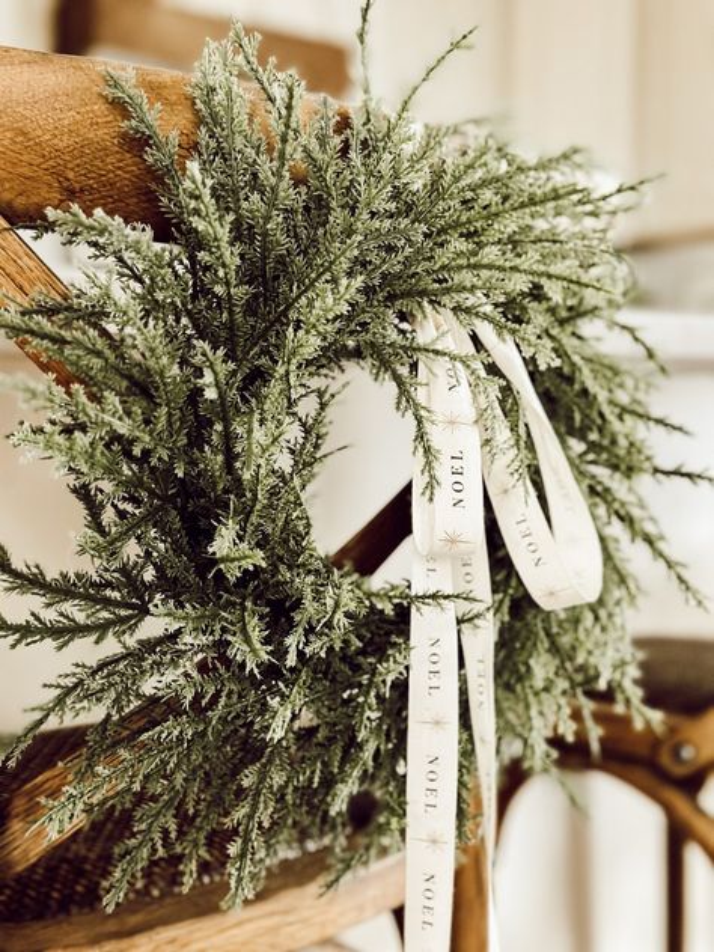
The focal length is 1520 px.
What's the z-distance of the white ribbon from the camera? 71.4cm
